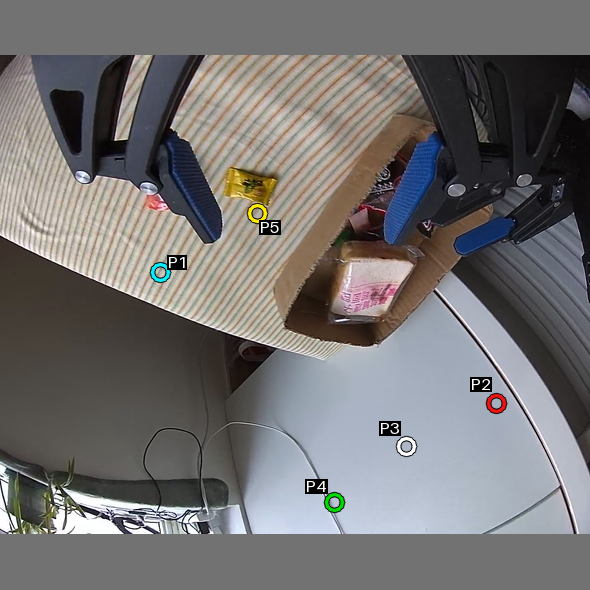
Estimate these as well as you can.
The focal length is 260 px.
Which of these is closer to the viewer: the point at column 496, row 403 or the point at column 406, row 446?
point at column 496, row 403

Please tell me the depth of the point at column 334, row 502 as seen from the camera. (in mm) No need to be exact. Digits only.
320

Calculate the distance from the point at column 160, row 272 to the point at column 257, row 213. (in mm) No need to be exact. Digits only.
123

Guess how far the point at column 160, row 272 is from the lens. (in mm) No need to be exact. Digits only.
254

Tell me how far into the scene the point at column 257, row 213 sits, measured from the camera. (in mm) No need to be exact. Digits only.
245

